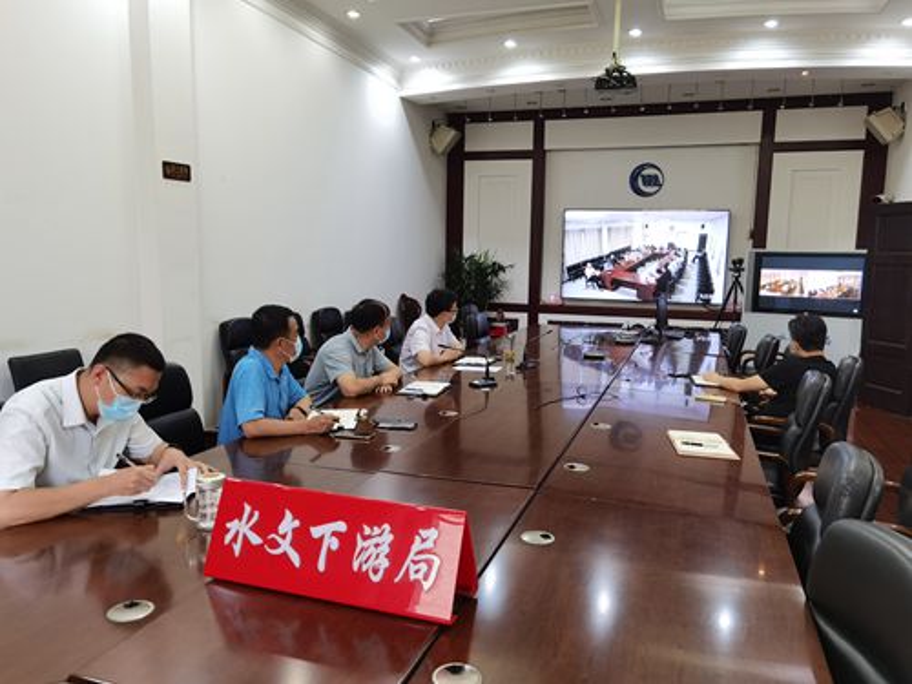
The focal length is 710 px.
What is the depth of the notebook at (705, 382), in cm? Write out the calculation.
Edge pixels: (691, 379), (717, 383)
Actual size across the view ≈ 15.1 cm
Size in pixels = sqrt((717 - 691)^2 + (383 - 379)^2) = 26 px
Depth = focal length * actual size / size in pixels = 710 * 15.1 / 26 = 412.3 cm
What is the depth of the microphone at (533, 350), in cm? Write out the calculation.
Edge pixels: (543, 325), (524, 371)
Actual size across the view ≈ 30.3 cm
Size in pixels = sqrt((543 - 524)^2 + (371 - 325)^2) = 50 px
Depth = focal length * actual size / size in pixels = 710 * 30.3 / 50 = 430.3 cm
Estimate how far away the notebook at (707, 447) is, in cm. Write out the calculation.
Edge pixels: (667, 431), (739, 459)
Actual size across the view ≈ 28.9 cm
Size in pixels = sqrt((739 - 667)^2 + (459 - 431)^2) = 77 px
Depth = focal length * actual size / size in pixels = 710 * 28.9 / 77 = 266.5 cm
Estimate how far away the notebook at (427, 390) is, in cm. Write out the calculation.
Edge pixels: (398, 389), (447, 389)
Actual size across the view ≈ 24.9 cm
Size in pixels = 447 - 398 = 49 px
Depth = focal length * actual size / size in pixels = 710 * 24.9 / 49 = 360.8 cm
